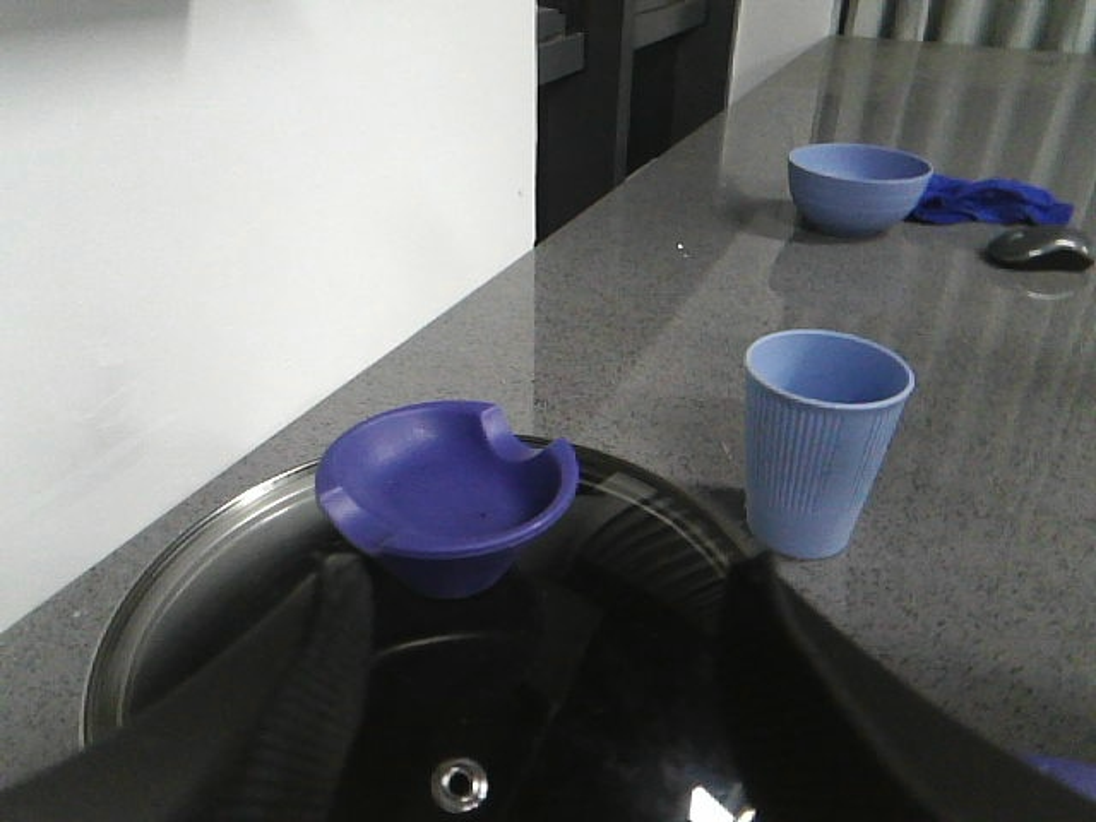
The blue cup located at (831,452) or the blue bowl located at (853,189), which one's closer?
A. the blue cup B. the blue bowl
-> A.
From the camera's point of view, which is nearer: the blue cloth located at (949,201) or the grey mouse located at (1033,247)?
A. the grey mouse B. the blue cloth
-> A.
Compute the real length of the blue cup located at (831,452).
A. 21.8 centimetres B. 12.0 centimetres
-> B.
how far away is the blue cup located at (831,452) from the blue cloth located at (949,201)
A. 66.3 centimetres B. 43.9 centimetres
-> A.
